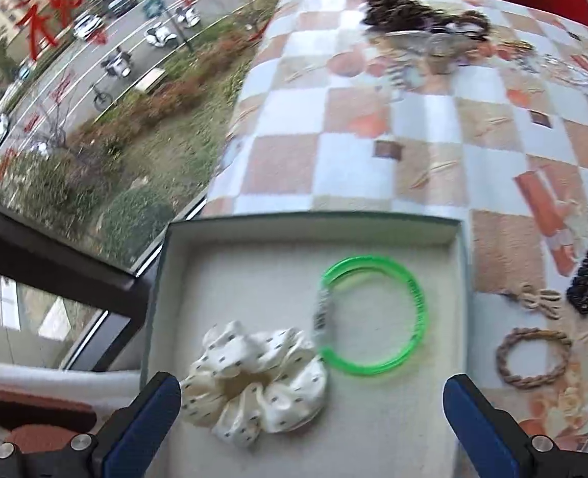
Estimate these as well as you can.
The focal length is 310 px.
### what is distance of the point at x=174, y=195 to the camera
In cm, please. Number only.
119.7

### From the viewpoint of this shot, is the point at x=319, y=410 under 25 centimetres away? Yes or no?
Yes

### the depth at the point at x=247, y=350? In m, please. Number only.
0.182

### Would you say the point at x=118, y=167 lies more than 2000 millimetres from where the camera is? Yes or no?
No

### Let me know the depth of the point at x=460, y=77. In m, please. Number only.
0.277

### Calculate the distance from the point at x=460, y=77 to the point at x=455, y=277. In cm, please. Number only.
23.5

